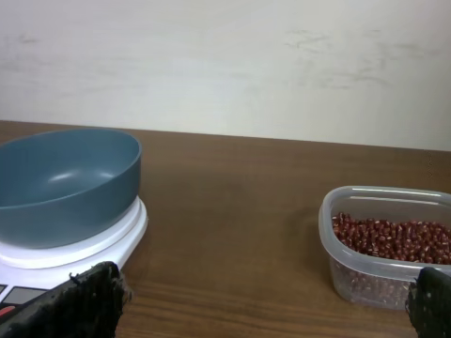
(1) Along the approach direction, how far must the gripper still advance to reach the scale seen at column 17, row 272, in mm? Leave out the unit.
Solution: 143
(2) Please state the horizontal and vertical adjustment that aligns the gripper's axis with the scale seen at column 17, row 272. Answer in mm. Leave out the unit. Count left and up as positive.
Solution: 239, -136
